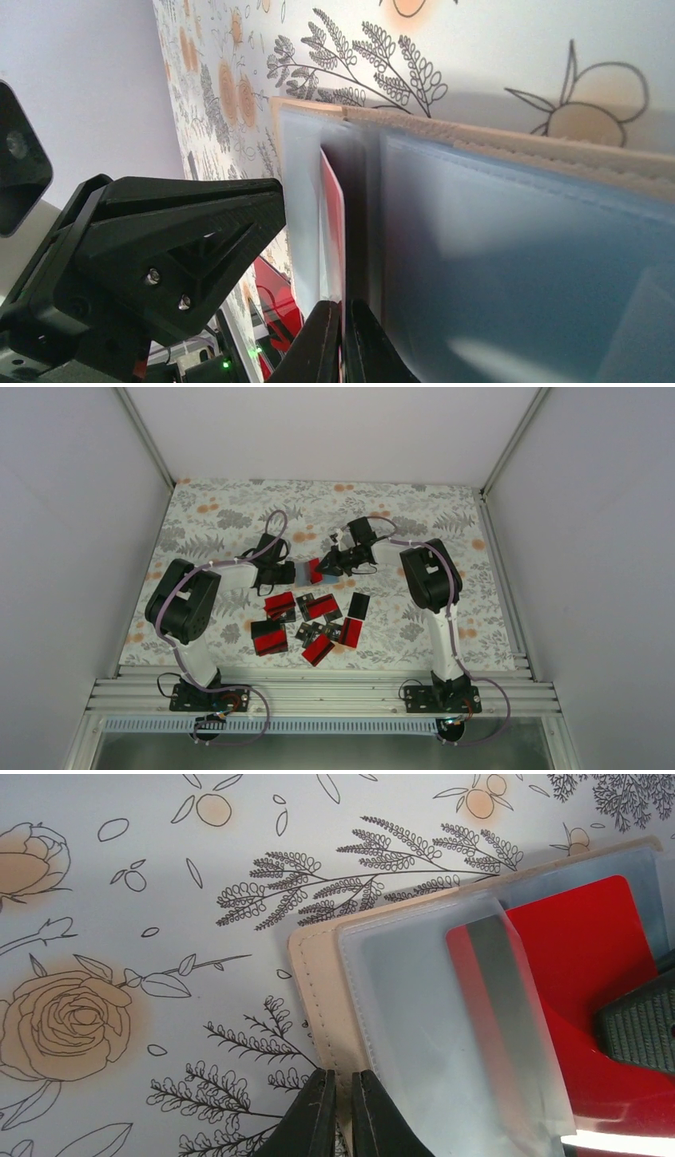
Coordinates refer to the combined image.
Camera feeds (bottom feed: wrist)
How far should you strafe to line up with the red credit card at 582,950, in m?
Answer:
0.070 m right
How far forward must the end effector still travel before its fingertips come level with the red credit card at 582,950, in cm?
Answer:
2.2 cm
